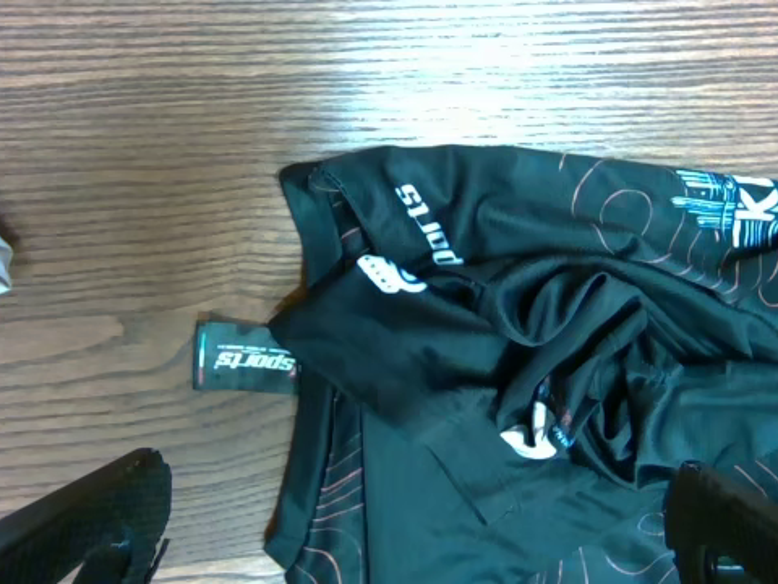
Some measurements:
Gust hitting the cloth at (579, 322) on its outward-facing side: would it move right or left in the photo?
left
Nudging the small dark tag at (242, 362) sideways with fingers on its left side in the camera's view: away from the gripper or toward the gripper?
toward the gripper
